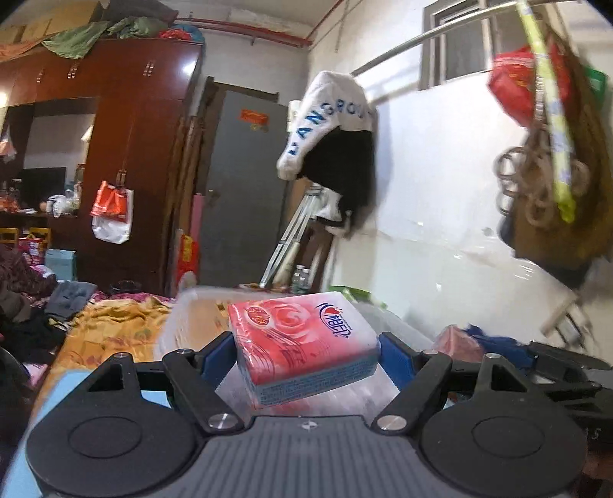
Prompt: Identify the one closer to the camera: the grey door at (245,184) or the pink tissue pack at (303,345).
Response: I'd say the pink tissue pack.

Prompt: how far the red-brown wardrobe at (127,153) from point (117,111)
Response: 1.3 ft

Prompt: Compare the depth of the spot at (111,330) and point (491,320). Which is farther?
Response: The spot at (111,330) sits farther back.

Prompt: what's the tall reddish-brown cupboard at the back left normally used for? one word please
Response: storage

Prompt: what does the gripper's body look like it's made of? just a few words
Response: black and blue plastic

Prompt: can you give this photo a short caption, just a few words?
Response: gripper holding a pink pack in a cluttered room

Prompt: What depth would a depth sensor at the camera report for the red-brown wardrobe at (127,153)?
Response: That's 5.8 ft.

